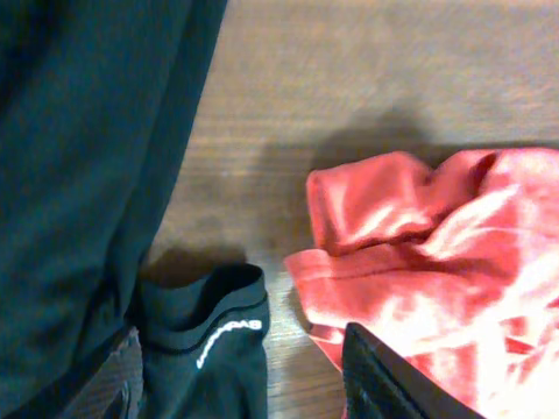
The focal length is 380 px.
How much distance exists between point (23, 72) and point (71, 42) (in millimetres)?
28

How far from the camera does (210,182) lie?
22.2 centimetres

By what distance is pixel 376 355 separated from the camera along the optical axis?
0.076m

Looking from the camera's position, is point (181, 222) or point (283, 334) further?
point (283, 334)

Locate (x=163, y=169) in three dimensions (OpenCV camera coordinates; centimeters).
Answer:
(-6.5, -2.3, 20.8)

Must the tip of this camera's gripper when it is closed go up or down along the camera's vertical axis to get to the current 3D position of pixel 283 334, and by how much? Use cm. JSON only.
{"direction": "down", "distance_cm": 4.9}

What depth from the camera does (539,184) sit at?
26.8 cm

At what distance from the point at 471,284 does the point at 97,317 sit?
0.656 feet

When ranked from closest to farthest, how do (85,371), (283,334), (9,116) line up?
(85,371) → (9,116) → (283,334)

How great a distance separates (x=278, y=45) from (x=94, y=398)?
0.678 feet

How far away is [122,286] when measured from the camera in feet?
0.665

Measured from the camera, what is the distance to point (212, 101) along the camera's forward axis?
216mm

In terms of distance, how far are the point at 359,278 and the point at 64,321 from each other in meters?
0.158

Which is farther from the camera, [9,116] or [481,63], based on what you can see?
[481,63]

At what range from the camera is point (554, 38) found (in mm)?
272

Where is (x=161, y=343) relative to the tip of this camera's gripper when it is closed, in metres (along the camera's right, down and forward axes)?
(-0.054, 0.039, 0.105)

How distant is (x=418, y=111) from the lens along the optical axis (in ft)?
0.828

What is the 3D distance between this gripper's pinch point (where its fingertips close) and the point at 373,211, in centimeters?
13.2

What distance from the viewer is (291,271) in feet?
0.677

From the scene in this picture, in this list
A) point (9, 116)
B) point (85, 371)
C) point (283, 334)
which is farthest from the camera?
point (283, 334)

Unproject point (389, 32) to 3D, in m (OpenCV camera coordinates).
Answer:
(0.067, -0.109, 0.239)

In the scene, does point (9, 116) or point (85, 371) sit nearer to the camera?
point (85, 371)

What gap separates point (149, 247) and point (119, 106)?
81 mm

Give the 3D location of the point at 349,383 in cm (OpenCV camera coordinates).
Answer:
(1.6, 4.1, 9.1)

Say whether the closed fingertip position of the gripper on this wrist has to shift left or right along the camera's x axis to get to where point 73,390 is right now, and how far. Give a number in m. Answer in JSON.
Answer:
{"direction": "left", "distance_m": 0.024}

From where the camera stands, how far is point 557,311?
0.277 metres

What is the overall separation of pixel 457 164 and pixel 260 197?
121mm
